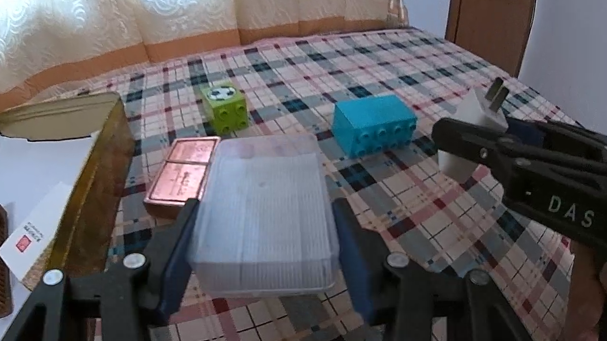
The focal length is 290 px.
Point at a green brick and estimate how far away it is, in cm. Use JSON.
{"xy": [224, 108], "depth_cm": 24.7}
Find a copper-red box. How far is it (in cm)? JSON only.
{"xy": [182, 177], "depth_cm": 19.4}
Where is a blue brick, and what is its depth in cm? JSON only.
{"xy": [374, 125], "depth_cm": 21.2}
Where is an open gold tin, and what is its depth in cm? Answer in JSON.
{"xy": [100, 167], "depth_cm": 17.2}
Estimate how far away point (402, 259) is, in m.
0.075
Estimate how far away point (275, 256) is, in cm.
8.8
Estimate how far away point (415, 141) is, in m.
0.242
